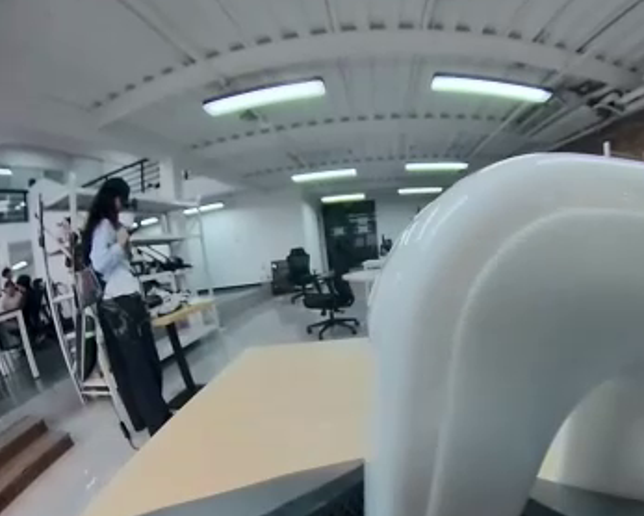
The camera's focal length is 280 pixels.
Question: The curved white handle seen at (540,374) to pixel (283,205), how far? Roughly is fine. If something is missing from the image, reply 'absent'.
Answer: My estimate is 5.5m.

